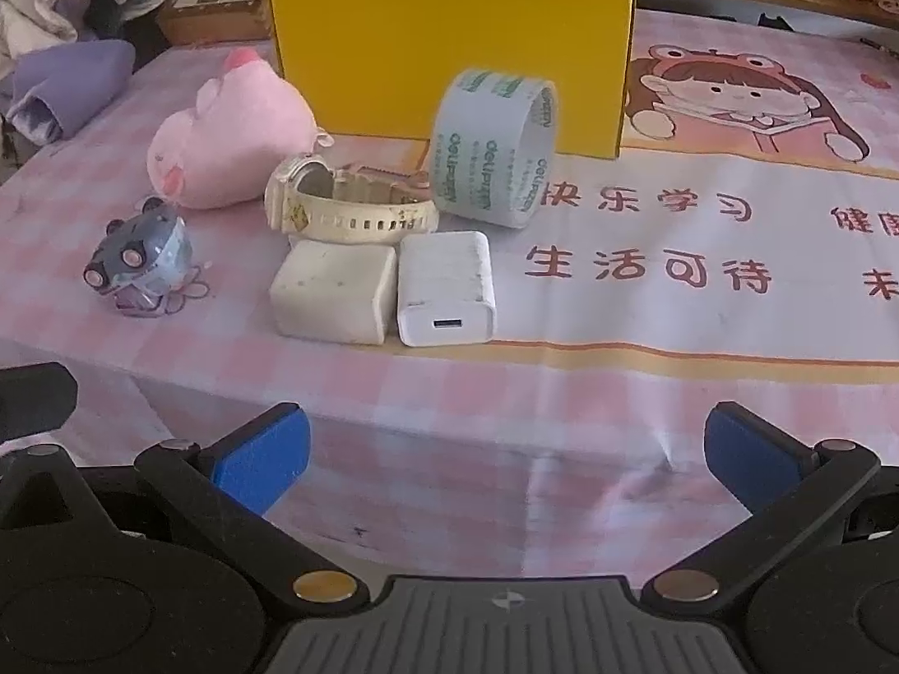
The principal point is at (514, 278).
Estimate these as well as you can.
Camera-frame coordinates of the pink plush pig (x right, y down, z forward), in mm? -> (-164, -62, 323)
